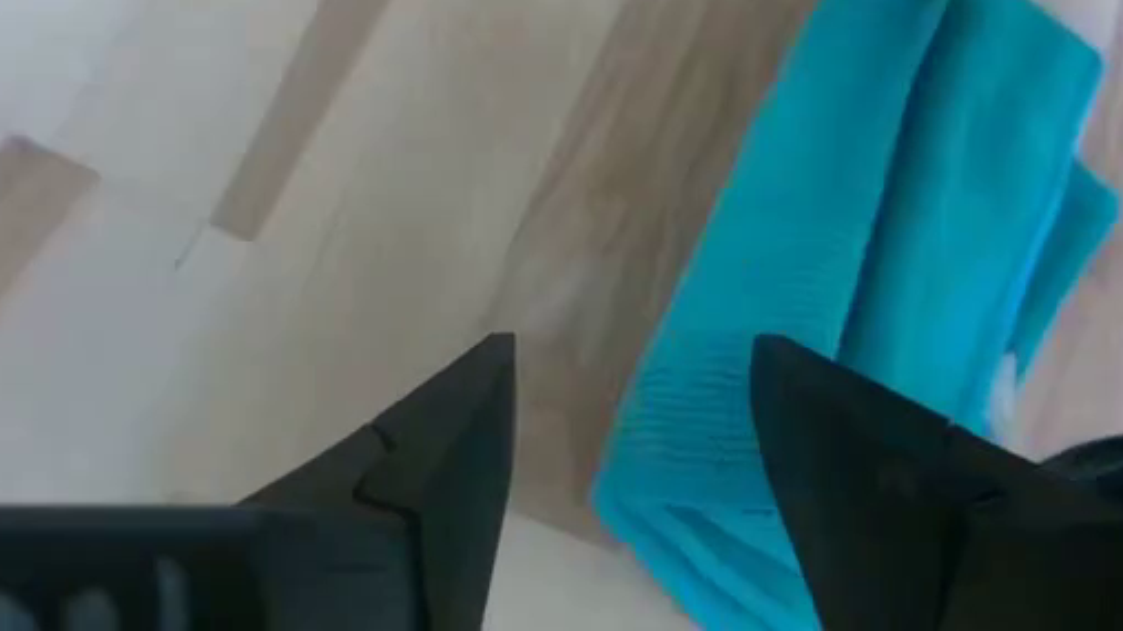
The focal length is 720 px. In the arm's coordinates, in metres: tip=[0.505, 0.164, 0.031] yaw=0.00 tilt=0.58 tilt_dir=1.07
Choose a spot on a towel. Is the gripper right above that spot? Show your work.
Towel: at (864, 253)
Going straight down, the gripper lands at: (556, 352)
Offset right in the image: about 0.060 m
Offset up in the image: about 0.020 m
Image right, in the arm's axes = (cos(yaw), sin(yaw)) = (cos(0.00), sin(0.00)) = (1.000, 0.000)
Image up, in the arm's axes = (-sin(yaw), cos(yaw)) = (0.000, 1.000)
Move = offset right * image right + offset up * image up = 0.060 * (1.000, 0.000) + 0.020 * (0.000, 1.000) = (0.060, 0.020) m
Target = tip + move = (0.505, 0.164) + (0.060, 0.020) = (0.565, 0.184) m
Distance to move = sqrt(0.060^2 + 0.020^2) = 0.063 m
Lined up (within 0.02 m)? 0.063 >= 0.02, so no
